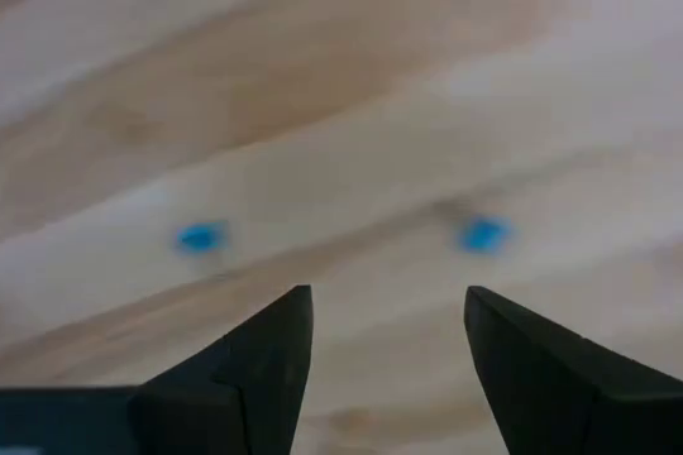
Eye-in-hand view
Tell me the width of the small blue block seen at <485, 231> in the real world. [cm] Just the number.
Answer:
2.1
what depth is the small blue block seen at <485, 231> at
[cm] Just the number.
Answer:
16.8
